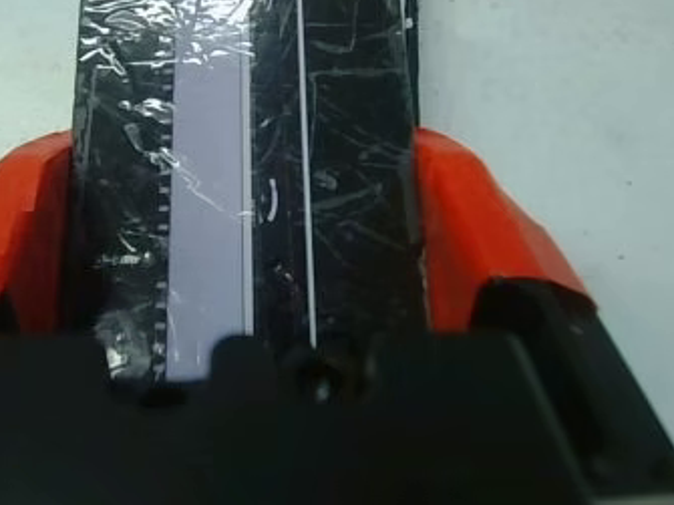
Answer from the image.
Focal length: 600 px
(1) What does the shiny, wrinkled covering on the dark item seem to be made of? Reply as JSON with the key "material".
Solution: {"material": "clear plastic"}
(2) Taking depth into account, what's the distance between the point at (606, 113) and the point at pixel (244, 121) (centimetres)?
Solution: 9.8 centimetres
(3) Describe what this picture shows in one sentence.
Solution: A gripper with red-orange fingers is around a dark, shiny item with a pale lilac-grey stripe, against a light, whitish surface.
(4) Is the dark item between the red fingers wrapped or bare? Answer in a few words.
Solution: Wrapped in clear film
